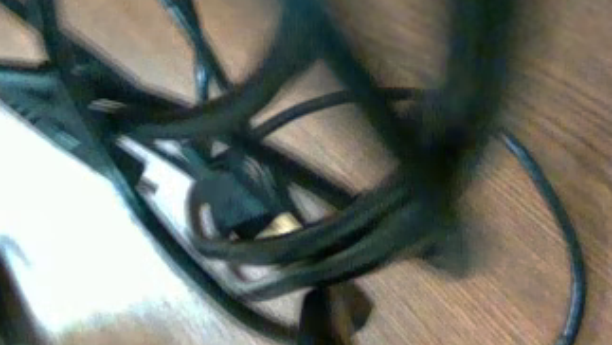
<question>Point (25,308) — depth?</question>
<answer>Around 43.8 centimeters.</answer>
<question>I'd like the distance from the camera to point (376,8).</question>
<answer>Roughly 36.1 centimeters from the viewpoint.</answer>
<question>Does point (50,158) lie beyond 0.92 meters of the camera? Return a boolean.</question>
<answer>false</answer>
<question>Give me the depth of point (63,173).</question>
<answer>Somewhere near 45.2 centimeters.</answer>
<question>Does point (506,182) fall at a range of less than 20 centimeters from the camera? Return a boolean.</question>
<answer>false</answer>
